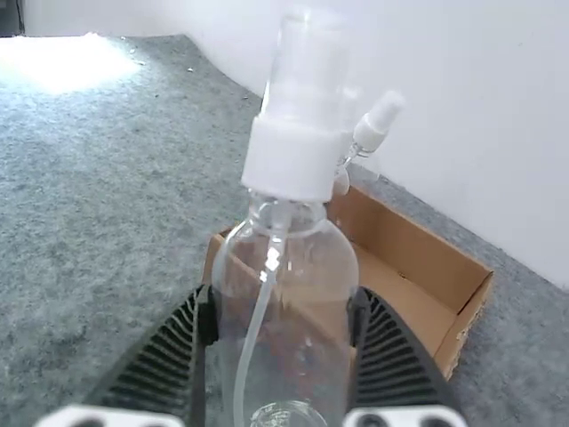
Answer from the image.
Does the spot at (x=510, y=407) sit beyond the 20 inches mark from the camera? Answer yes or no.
no
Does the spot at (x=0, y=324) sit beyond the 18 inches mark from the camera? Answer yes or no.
no
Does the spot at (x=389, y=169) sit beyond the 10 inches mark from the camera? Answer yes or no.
yes
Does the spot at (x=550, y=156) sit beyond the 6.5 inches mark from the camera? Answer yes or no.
yes
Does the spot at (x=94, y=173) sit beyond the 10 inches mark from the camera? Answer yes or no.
yes
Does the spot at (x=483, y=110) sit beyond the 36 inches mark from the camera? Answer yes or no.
no
